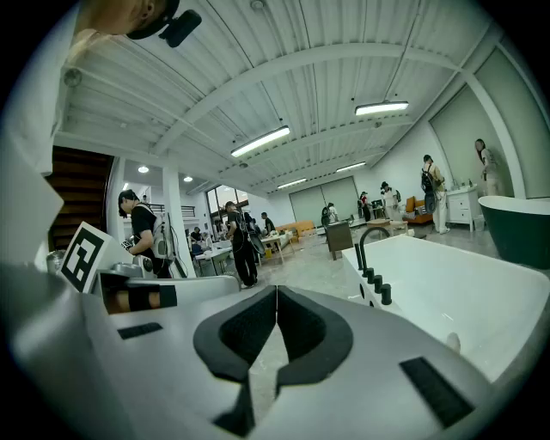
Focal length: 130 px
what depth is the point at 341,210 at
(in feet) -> 16.0
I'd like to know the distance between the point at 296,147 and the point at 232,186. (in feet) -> 7.8
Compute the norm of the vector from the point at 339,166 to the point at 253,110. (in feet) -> 13.2
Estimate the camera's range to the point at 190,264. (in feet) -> 6.8
